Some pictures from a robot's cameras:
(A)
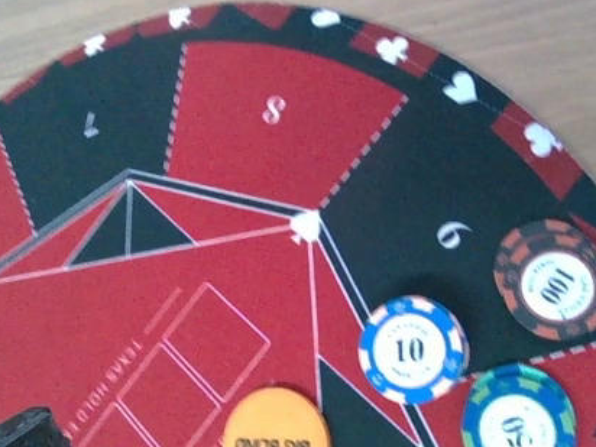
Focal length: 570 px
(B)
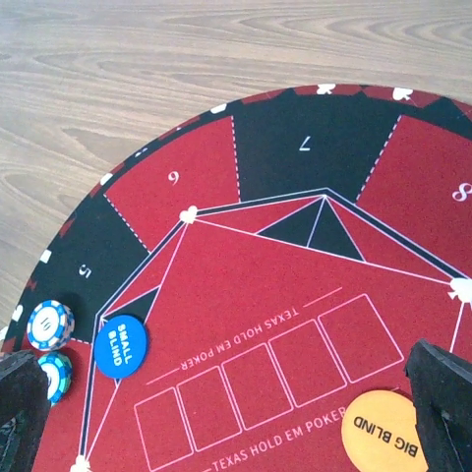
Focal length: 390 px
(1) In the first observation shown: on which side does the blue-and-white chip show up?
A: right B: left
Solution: A
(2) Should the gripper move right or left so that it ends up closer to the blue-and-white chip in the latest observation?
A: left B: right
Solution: A
